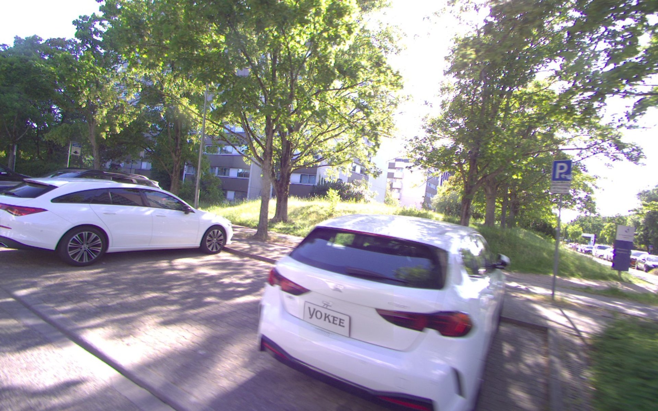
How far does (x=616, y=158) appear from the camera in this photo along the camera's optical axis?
13.7 m

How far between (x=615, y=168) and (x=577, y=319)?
13257 millimetres

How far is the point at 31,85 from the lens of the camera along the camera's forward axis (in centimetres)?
1517

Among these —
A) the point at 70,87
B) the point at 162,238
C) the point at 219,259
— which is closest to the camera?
the point at 162,238

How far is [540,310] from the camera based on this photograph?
20.0 ft

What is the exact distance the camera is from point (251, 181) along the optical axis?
1696 inches

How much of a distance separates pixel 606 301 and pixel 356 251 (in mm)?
8787

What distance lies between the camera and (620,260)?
13.8 meters

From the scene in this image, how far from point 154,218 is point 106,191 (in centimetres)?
96

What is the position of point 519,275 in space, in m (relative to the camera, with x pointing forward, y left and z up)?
(11.38, -6.35, -1.96)

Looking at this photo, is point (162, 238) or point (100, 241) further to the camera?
point (162, 238)

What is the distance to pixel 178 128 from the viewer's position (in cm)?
2205

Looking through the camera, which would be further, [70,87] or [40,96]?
[40,96]

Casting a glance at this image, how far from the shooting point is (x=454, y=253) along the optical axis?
2.47 m

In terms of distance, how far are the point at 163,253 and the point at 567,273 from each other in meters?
14.0

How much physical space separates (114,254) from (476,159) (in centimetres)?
1123

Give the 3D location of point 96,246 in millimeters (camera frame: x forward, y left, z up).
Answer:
(5903, 4077, -530)

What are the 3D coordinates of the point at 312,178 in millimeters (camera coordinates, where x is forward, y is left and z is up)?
(40327, 2217, 4183)

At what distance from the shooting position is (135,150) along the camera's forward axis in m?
22.8

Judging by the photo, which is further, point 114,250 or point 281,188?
point 281,188

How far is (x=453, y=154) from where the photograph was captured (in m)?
13.5

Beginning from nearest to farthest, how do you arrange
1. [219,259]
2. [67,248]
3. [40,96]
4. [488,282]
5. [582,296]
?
[488,282], [67,248], [219,259], [582,296], [40,96]

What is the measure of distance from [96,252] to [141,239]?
0.80 m
